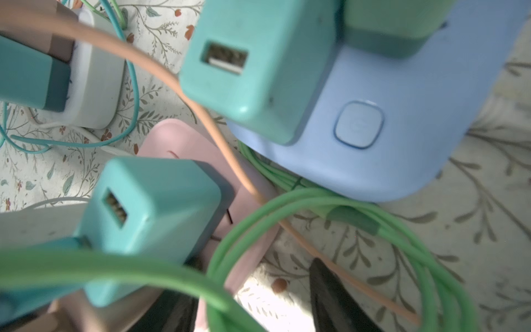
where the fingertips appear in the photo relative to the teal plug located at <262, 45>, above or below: below
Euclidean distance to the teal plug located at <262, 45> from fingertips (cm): 9.2
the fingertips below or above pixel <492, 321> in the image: above
